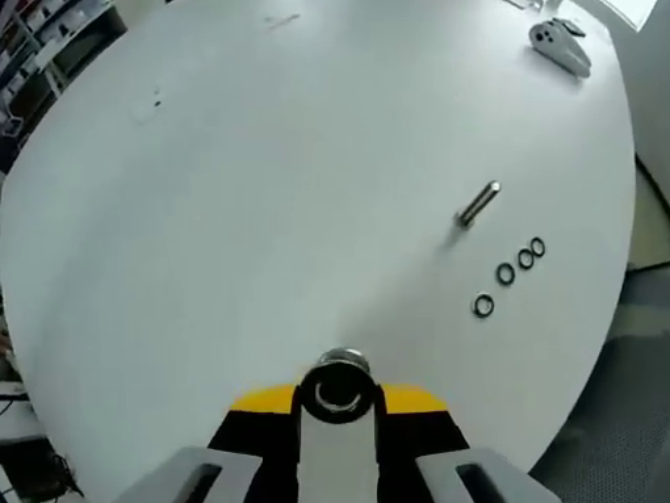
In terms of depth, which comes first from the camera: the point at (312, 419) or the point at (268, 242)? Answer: The point at (312, 419).
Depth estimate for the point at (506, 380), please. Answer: Around 17.3 centimeters.
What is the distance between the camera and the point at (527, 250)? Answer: Around 20.2 centimeters.
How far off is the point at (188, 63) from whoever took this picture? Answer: Around 30.7 centimeters.
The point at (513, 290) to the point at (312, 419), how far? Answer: Around 18.7 centimeters.
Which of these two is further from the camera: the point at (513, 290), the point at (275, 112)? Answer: The point at (275, 112).
